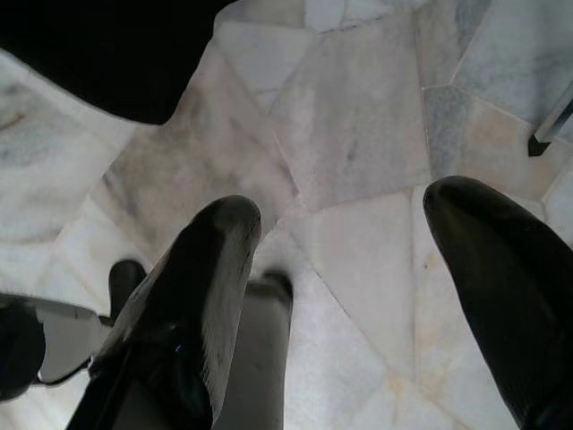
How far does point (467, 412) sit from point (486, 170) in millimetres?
430

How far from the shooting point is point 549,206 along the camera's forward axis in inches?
25.35

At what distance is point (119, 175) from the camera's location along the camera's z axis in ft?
2.192

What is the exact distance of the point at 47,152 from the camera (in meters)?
0.676

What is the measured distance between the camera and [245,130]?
2.180ft

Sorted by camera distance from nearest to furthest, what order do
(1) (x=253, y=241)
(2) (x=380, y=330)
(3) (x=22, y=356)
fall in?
(1) (x=253, y=241) < (3) (x=22, y=356) < (2) (x=380, y=330)

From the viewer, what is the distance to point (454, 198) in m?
0.088

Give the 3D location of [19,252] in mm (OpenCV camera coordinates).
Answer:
(-494, 80, 670)

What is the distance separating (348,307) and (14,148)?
2.251 feet

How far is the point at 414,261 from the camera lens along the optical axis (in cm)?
64.4

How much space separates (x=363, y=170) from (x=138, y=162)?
41.1cm

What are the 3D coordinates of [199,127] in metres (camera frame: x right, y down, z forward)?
(-0.159, -0.150, 0.667)

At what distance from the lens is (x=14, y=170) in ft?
2.224

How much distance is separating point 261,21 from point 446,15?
33.9 centimetres

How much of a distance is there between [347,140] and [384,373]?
16.57 inches

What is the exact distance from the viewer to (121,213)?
665 millimetres

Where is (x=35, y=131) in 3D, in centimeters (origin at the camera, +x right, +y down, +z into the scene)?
(-47.0, -14.6, 68.0)

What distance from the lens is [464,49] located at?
0.658 meters

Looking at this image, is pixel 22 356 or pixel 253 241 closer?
pixel 253 241

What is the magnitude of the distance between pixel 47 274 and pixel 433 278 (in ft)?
2.303

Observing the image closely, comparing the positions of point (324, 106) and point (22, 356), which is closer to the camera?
point (22, 356)

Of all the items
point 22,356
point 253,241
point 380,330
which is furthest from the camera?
point 380,330
